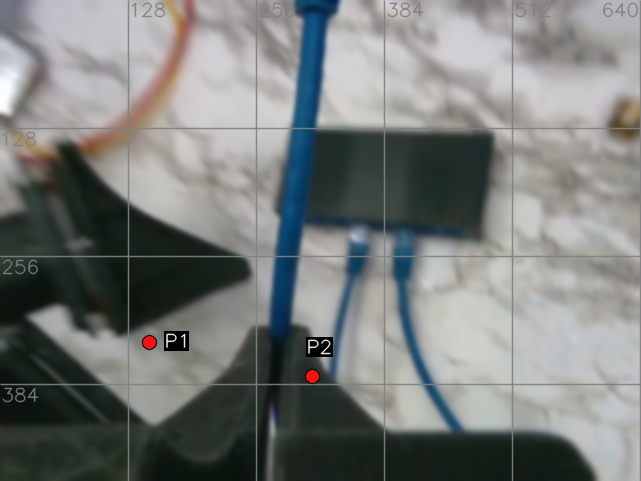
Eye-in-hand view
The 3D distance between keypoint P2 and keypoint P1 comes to 324 millimeters.
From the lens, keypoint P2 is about 102 millimeters away.
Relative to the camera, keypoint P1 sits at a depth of 395 millimeters.
